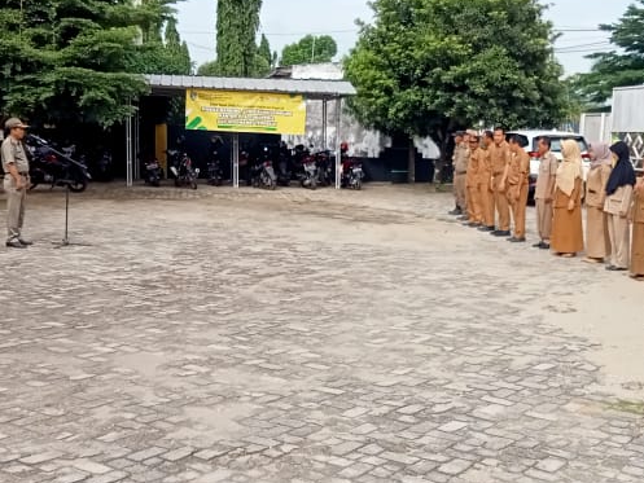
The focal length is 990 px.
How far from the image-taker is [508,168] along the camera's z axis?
1461 centimetres

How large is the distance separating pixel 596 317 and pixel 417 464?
4313 millimetres

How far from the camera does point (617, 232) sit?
37.6 ft

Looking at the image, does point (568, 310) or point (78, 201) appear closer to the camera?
point (568, 310)

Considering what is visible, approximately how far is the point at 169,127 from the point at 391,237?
12887mm

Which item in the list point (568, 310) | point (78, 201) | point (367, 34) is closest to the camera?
point (568, 310)

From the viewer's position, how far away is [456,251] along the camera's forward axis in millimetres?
12826

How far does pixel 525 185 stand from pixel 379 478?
10439 millimetres

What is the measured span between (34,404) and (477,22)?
18977mm

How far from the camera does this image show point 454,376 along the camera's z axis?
631 centimetres

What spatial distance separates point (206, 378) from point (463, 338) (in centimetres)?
222

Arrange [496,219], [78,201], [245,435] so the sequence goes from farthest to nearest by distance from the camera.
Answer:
[78,201], [496,219], [245,435]

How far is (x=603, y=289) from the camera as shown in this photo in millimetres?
10072

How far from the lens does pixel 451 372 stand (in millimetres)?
6406

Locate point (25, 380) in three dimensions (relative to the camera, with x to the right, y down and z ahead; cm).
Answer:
(-177, 83, 600)

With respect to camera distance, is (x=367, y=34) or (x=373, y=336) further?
(x=367, y=34)

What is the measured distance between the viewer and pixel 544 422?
17.5ft

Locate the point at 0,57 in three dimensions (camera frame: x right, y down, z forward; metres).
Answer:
(-5.75, -3.30, 17.90)

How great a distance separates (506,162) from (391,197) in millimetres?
7332

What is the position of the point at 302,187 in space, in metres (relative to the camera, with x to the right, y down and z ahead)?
(-0.47, -1.33, 24.16)

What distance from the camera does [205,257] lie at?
459 inches

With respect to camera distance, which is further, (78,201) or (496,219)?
(78,201)

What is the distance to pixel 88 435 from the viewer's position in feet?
16.3
